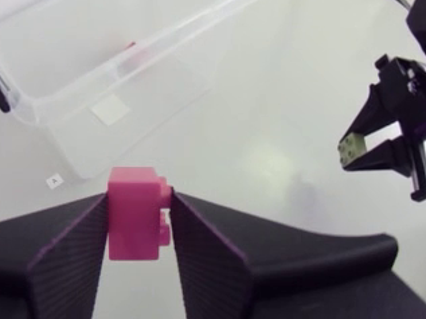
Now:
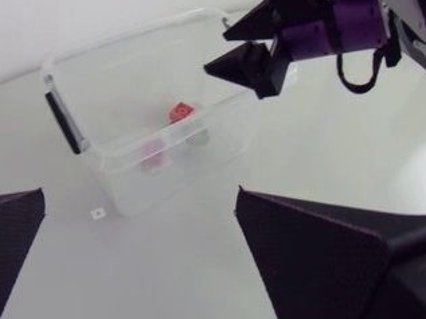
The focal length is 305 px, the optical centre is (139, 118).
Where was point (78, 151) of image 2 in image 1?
[8, 107]
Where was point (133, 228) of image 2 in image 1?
[95, 190]
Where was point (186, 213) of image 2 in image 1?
[152, 164]
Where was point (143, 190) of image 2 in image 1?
[99, 145]
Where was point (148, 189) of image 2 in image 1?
[105, 143]
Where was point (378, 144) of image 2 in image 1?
[353, 69]
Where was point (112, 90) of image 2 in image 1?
[49, 37]
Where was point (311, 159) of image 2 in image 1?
[284, 89]
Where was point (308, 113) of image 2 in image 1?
[273, 41]
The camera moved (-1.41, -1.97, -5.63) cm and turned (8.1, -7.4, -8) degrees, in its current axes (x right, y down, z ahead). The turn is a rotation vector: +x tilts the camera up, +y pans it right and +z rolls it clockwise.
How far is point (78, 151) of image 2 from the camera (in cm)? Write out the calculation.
In image 1: (8, 107)
Lens distortion: too large to triangulate
Depth by eye ≈ 28.7 cm
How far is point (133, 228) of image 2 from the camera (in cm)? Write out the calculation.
In image 1: (95, 190)
Lens distortion: too large to triangulate
Depth by eye ≈ 39.3 cm
